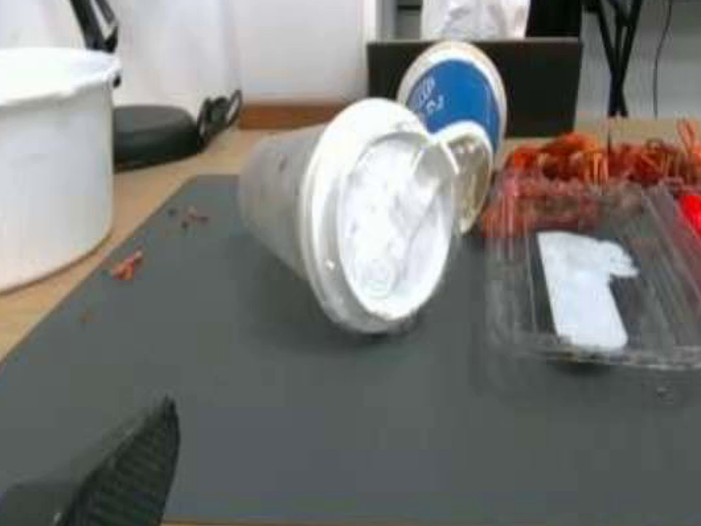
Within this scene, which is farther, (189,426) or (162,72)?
(162,72)

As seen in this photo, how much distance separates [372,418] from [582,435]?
89 mm

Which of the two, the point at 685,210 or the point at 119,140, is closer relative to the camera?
the point at 685,210

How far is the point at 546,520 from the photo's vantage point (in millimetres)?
219

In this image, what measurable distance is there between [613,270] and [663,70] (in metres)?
2.67

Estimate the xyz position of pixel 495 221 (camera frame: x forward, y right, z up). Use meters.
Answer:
(0.405, 0.092, 0.019)

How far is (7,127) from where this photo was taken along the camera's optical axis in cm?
38.2

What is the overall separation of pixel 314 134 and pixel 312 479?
0.465ft

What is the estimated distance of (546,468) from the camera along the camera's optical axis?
243mm

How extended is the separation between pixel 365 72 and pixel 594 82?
2064 mm

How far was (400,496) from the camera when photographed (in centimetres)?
23.6

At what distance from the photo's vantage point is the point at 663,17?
8.552 feet

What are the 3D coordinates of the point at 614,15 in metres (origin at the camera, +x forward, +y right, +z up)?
(2.132, 0.875, 0.613)

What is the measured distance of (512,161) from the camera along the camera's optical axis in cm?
49.1

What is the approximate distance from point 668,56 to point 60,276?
2776 millimetres

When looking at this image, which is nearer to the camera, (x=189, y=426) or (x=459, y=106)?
(x=189, y=426)

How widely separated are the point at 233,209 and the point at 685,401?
1.190 feet

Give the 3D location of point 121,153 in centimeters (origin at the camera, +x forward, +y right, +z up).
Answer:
(64.9, -22.3, 7.9)

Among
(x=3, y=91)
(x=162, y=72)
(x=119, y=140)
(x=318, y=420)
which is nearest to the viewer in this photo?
(x=318, y=420)

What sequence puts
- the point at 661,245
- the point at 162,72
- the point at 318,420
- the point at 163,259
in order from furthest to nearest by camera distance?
the point at 162,72 → the point at 163,259 → the point at 661,245 → the point at 318,420

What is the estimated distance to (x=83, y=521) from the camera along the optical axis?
8.7 cm

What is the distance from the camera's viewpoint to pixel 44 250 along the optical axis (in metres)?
0.43

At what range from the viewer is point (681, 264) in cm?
33.7
